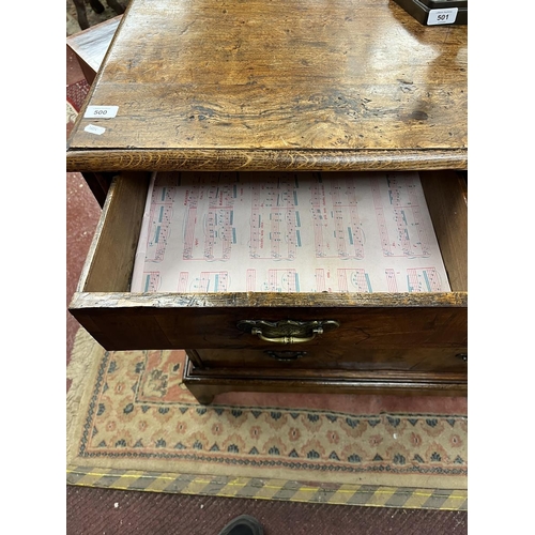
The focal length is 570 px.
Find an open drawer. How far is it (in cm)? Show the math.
Location: (278, 312)
Opposite edges: (76, 293), (464, 312)
Span in the image = sqrt((464 - 76)^2 + (312 - 293)^2) = 388 px
Physical span: about 41.0 cm
Distance = focal length * physical span / span in the image = 570 * 41.0 / 388 = 60.2 cm
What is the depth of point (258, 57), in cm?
68.5
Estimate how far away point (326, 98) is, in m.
0.643
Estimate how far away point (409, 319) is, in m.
0.571
